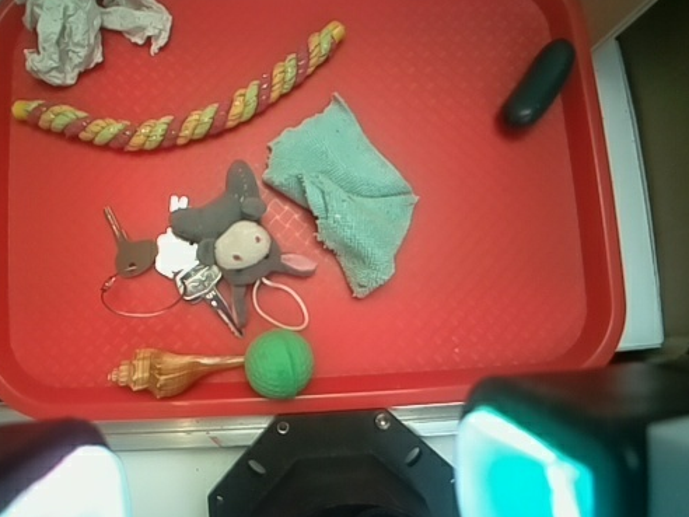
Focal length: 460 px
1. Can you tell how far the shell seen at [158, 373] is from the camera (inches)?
10.4
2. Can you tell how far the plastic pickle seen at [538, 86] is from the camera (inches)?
12.3
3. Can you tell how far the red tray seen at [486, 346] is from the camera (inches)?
11.9
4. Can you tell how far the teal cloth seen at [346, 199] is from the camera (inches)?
11.6
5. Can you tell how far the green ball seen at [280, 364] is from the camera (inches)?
10.3
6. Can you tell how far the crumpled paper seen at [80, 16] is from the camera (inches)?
11.2
